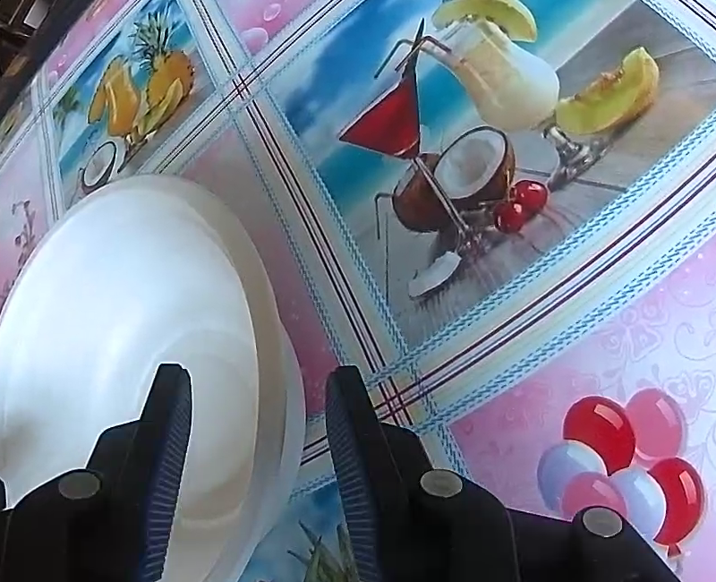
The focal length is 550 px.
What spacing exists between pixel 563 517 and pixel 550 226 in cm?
7.4

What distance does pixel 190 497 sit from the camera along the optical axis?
181 mm

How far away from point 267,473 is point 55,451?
12.1 cm

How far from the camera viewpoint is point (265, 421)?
0.115m

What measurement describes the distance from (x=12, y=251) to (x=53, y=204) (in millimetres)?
51

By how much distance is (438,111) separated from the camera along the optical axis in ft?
0.545

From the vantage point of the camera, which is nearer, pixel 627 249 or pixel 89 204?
pixel 627 249

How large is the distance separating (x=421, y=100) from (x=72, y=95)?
0.253m

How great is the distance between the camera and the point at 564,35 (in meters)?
0.147

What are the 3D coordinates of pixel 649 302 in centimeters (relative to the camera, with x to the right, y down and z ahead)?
(7.3, 0.4, 12.3)

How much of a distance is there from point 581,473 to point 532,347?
35 millimetres

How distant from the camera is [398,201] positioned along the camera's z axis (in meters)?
0.167

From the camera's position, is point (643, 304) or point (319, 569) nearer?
point (643, 304)

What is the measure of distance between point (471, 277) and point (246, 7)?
0.564 feet

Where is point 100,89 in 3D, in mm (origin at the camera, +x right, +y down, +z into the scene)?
(-151, -120, 287)

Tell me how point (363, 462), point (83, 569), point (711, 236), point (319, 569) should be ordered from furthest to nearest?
point (319, 569) → point (711, 236) → point (363, 462) → point (83, 569)

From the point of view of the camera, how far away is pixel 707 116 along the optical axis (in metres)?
0.121

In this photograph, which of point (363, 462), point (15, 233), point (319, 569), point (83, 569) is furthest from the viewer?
point (15, 233)

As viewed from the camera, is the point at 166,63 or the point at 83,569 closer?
the point at 83,569

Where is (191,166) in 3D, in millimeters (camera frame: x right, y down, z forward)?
(-71, -53, 223)

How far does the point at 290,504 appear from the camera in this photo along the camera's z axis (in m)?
0.161

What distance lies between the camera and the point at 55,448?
0.183 meters

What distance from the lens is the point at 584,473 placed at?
122 mm
